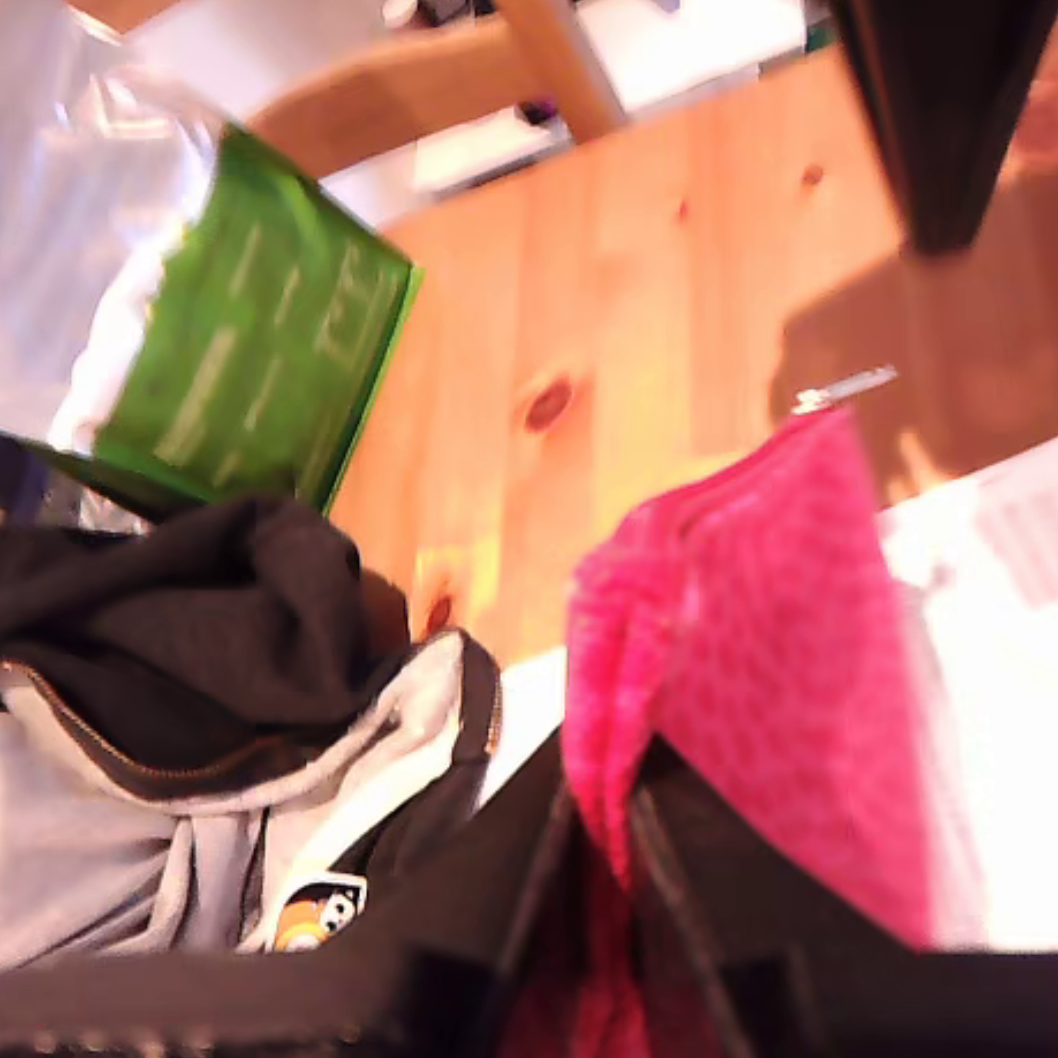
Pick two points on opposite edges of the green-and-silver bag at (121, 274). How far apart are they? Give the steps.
Physical size ~ 16.9 cm
Edge pixels: (22, 441), (218, 112)
Size in pixels = sqrt((218 - 22)**2 + (441 - 112)**2) = 383 px
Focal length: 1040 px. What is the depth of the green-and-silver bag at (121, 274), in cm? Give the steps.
Distance = focal length * physical size / size in pixels = 1040 * 16.9 / 383 = 45.9 cm
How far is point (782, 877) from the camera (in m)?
0.09
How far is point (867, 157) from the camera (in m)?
0.45
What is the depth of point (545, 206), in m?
0.54
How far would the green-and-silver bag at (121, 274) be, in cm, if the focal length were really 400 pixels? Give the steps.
Distance = focal length * physical size / size in pixels = 400 * 16.9 / 383 = 17.7 cm
